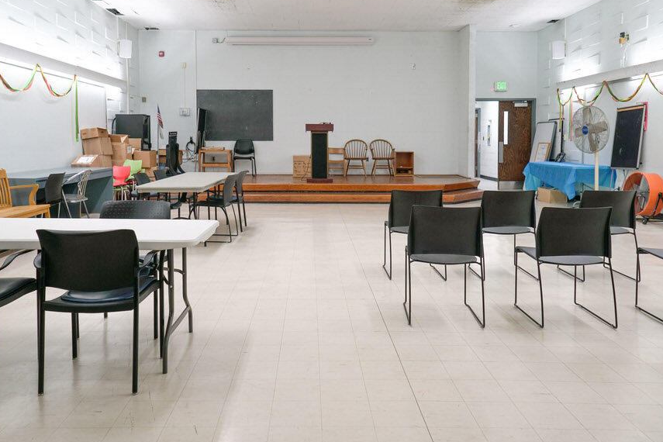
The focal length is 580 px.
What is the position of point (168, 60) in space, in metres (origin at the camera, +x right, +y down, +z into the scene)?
(-3.55, -3.51, 12.66)

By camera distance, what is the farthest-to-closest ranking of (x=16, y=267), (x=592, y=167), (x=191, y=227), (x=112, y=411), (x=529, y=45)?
(x=529, y=45) > (x=592, y=167) > (x=16, y=267) > (x=191, y=227) > (x=112, y=411)

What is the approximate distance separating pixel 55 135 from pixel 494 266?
23.0 ft

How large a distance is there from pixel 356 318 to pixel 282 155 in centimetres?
948

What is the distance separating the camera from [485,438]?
7.34 ft

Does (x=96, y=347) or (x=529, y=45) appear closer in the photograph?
(x=96, y=347)

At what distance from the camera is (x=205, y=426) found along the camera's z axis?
2344 mm

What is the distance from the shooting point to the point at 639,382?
109 inches

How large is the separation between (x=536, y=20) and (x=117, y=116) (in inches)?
336

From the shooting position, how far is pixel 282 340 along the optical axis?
339 centimetres

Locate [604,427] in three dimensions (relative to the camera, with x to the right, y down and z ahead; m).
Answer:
(1.09, 0.83, 2.32)

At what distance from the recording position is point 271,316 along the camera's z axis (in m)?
3.85

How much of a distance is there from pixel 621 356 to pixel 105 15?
1058 centimetres

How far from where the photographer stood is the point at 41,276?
2629 mm

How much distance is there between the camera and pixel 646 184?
8.08 meters

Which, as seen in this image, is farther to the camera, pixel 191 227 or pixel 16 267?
pixel 16 267

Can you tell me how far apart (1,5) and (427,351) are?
23.0 feet

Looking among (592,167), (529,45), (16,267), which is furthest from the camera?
(529,45)

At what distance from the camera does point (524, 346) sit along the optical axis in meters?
3.29

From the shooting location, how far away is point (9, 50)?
7.38 m

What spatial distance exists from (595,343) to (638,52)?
23.7 feet

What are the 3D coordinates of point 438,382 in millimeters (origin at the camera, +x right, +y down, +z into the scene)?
(513, 775, 2775)
